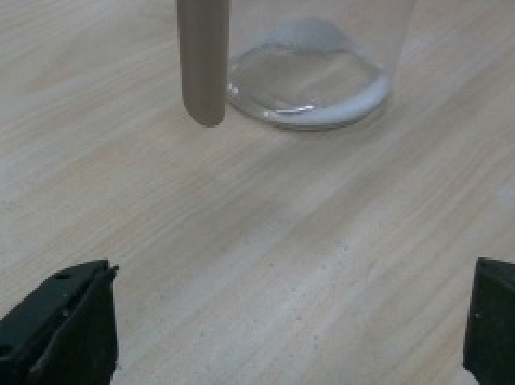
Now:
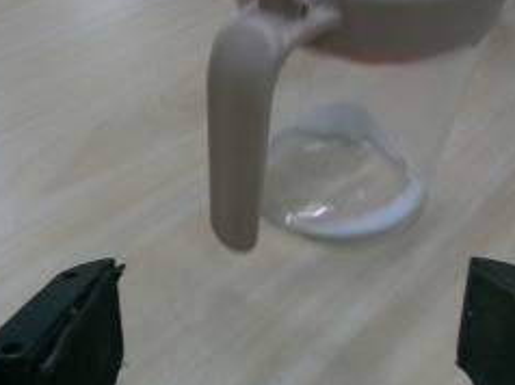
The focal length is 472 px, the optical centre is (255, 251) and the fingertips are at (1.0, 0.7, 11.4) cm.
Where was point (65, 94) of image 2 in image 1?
[47, 6]
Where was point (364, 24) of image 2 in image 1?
out of view
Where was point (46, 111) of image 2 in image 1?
[28, 21]
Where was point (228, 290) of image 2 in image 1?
[201, 170]
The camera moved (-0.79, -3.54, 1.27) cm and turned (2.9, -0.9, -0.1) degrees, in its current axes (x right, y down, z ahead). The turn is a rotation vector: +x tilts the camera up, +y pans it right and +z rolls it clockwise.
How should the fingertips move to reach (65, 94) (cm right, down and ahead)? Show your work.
Same point in image 1: (47, 6)
Lens distortion: small
Without the rotation = (47, 6) rotated by (-2.9, 0.9, 0.1) degrees = (61, 37)
Parallax in y = 37 - 94 = -57 px
Pixels from centre = 37 - 251 = -214 px
Depth = (focal length * move down - pixels from centre * move ahead) / parallax = (472 * (-3.54) - (-214) * 1.27) / (-57) = (-1670.88 - (-271.78)) / (-57) = -1399.1 / (-57) = 24.5 cm
Right of the camera ≈ -10.0 cm
Down from the camera ≈ -8.3 cm
From the fingertips = (right, down, depth) - fingertips = (-10.0, -8.3, 24.5) - (1.0, 0.7, 11.4) = (-11.0, -9.0, 13.1) cm
Would closing now pinch that exact spot? no
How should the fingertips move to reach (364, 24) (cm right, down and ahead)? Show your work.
Same point in image 1: out of view, so can't triangulate
Estimated depth ≈ 12.0 cm
Right of the camera = (x - centre x) * depth / focal length = (364 - 255) * 12.0 / 472 = 2.8 cm
Down from the camera = (y - centre y) * depth / focal length = (24 - 251) * 12.0 / 472 = -5.8 cm
From the fingertips = (right, down, depth) - fingertips = (2.8, -5.8, 12.0) - (1.0, 0.7, 11.4) = (1.8, -6.5, 0.6) cm
Would closing now pinch that exact spot? no
